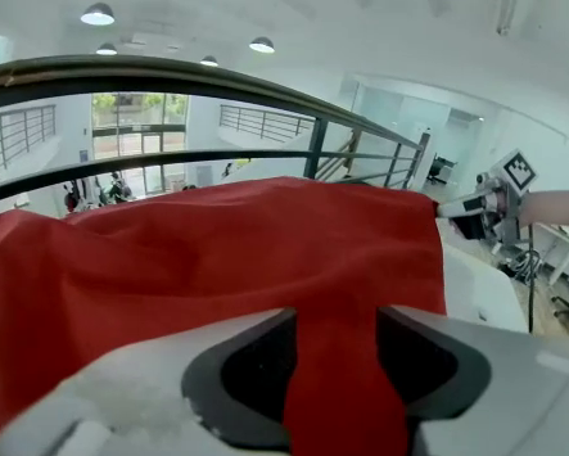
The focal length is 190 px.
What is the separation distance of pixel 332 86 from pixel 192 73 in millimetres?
4576

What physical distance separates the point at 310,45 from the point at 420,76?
9.051 feet

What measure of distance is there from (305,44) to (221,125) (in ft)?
15.426

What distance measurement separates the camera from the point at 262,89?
499mm

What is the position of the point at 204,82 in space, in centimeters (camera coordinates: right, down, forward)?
(-21.3, -34.4, 40.1)

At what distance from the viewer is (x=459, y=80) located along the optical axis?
1.759m

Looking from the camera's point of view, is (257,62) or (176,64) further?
(257,62)

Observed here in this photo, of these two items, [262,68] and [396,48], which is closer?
[396,48]

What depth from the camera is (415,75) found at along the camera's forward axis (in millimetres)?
2254

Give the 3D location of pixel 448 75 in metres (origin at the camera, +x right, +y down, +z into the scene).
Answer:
(2.568, -2.541, 1.843)

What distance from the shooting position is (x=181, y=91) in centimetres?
39.3

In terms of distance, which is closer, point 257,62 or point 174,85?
point 174,85

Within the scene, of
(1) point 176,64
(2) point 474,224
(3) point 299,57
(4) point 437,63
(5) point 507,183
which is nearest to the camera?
(5) point 507,183

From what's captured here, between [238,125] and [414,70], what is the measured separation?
576.1cm

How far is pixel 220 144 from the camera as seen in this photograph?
7.606 m

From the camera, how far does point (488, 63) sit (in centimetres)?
126.3

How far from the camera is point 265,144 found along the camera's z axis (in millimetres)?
5700

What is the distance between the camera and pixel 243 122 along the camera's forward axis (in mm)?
6135

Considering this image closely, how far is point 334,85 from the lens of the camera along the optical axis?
363.2 centimetres

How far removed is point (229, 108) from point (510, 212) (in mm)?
8053

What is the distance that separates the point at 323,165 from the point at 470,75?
304.3 centimetres

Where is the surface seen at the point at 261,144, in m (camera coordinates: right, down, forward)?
(-0.803, -2.604, 5.852)

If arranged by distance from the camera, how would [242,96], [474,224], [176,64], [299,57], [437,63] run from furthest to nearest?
[299,57]
[437,63]
[242,96]
[176,64]
[474,224]
